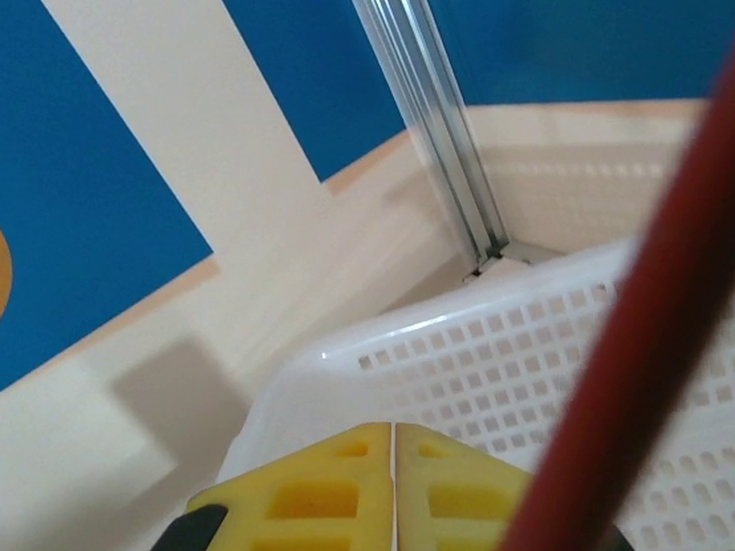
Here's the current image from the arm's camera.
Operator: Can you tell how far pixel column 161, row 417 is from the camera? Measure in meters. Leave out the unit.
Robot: 0.442
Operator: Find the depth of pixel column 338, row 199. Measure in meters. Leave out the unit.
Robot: 0.467
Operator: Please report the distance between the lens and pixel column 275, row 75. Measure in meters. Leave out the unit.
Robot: 0.413
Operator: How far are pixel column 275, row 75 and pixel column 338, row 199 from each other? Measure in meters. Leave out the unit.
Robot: 0.117
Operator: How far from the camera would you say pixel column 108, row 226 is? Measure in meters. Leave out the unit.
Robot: 0.386
